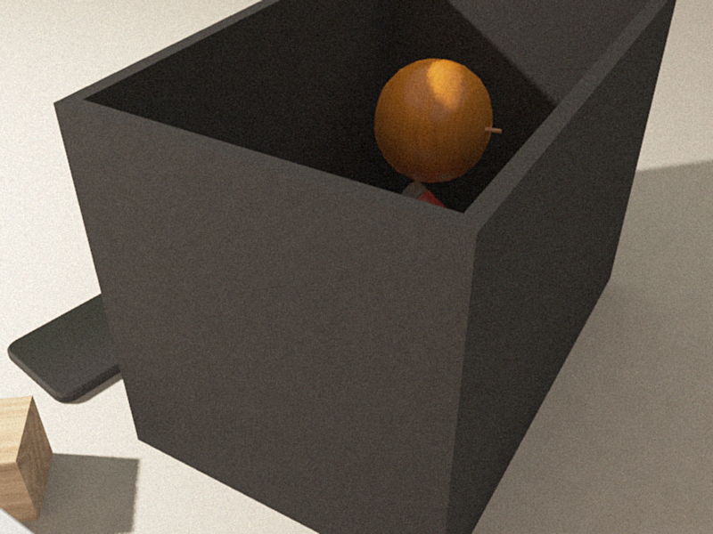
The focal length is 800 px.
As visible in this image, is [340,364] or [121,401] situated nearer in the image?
[340,364]

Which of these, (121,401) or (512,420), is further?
(121,401)

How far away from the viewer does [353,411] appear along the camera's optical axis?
0.354 meters

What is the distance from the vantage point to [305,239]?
0.311 metres

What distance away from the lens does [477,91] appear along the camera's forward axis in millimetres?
493

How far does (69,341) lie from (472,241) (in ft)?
1.182

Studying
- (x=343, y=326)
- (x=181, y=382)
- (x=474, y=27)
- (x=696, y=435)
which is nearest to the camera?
(x=343, y=326)

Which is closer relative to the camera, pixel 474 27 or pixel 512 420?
pixel 512 420

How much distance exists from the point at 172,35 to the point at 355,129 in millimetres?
522

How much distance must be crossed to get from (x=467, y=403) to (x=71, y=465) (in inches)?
10.17

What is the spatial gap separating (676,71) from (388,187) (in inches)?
17.84

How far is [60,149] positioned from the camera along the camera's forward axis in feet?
2.528

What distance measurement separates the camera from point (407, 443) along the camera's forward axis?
34.6 cm

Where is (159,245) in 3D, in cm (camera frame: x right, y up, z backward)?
(-8.9, 1.0, -36.2)

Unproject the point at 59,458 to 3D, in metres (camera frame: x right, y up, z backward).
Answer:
(-0.175, -0.113, -0.468)

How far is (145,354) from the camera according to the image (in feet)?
1.382

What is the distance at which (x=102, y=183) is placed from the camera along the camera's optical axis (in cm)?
36.0

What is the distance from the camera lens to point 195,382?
1.345ft

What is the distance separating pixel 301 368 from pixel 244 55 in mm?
187

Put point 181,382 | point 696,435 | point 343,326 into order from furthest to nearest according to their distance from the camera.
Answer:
point 696,435 > point 181,382 > point 343,326

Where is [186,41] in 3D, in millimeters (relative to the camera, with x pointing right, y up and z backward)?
(-86, 115, -404)

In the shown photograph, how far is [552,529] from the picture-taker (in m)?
0.429

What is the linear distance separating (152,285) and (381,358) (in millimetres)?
126
